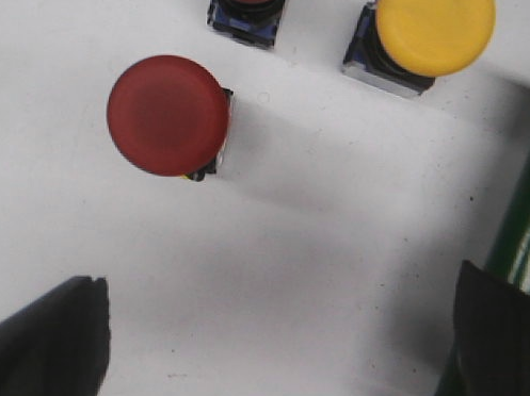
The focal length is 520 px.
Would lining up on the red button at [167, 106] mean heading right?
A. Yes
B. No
B
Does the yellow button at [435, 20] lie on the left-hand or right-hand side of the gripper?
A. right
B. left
A
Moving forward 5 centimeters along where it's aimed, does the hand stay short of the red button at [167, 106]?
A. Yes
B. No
A
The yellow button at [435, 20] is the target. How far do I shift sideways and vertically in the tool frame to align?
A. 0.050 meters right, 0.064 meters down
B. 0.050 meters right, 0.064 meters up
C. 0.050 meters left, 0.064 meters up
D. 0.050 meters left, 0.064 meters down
B
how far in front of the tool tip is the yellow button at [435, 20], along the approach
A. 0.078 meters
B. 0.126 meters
A
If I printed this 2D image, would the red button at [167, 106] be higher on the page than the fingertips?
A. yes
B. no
A
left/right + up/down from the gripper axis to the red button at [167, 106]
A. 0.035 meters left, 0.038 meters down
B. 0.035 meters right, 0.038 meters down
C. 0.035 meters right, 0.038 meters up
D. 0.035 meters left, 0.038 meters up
D
